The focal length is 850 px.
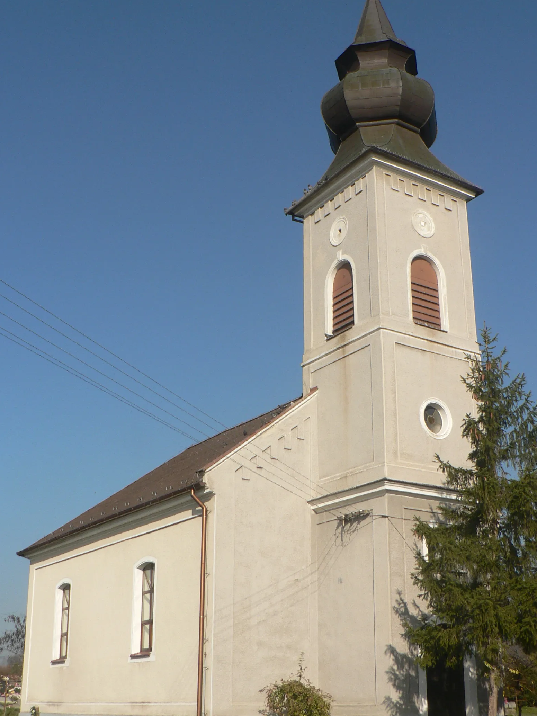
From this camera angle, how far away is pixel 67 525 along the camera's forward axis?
94.1 feet

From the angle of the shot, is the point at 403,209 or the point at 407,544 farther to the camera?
the point at 403,209

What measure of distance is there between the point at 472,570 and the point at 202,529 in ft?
22.0

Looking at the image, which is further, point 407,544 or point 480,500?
point 407,544

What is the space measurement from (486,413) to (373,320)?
5.68 metres

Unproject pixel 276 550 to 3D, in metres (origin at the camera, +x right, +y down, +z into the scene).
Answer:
(0.19, 4.55, 20.23)

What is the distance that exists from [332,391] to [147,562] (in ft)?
21.2

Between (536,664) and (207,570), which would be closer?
(536,664)

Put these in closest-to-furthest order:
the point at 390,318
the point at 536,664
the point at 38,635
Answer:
the point at 536,664
the point at 390,318
the point at 38,635

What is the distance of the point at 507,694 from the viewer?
1533cm

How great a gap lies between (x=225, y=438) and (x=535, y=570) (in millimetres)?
13078

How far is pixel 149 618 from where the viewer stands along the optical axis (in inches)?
849

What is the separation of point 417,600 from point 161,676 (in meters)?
6.25

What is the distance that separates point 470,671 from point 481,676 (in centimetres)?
344

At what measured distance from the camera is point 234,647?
18702 millimetres

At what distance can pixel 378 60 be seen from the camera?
25.3 meters

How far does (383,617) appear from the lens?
1825 centimetres

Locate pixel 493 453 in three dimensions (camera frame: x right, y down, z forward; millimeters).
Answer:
(4200, 1784, 15891)

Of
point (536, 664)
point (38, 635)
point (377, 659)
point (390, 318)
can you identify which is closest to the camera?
point (536, 664)

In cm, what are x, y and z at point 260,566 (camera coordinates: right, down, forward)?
(-19, 482, 1983)

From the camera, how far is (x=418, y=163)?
23.2 m

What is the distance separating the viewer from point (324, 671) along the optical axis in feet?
64.5

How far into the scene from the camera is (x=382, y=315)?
2116cm
